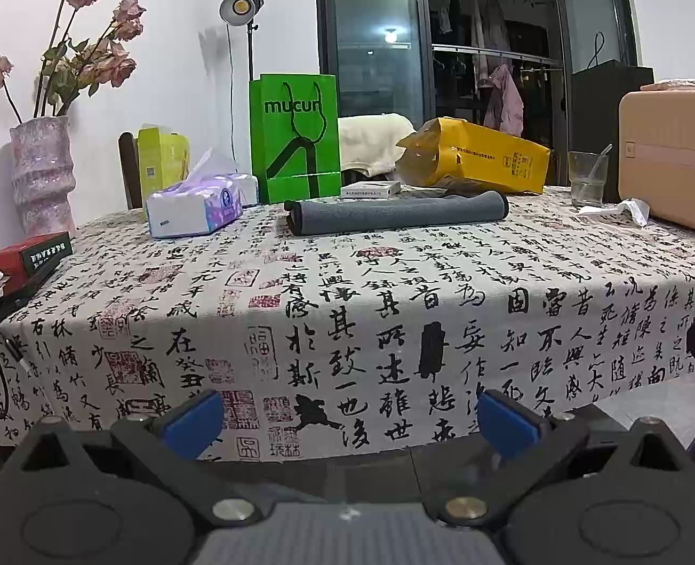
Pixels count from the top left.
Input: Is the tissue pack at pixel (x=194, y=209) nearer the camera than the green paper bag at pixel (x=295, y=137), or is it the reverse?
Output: The tissue pack is in front.
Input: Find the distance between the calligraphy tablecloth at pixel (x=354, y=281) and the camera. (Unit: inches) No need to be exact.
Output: It's about 12 in away.
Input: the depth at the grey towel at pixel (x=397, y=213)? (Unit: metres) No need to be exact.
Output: Close to 0.48 m.
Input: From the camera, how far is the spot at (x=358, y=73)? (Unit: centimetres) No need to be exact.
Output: 219 cm.
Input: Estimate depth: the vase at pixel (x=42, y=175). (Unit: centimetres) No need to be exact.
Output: 53 cm.
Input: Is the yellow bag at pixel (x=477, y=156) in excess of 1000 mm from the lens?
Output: no
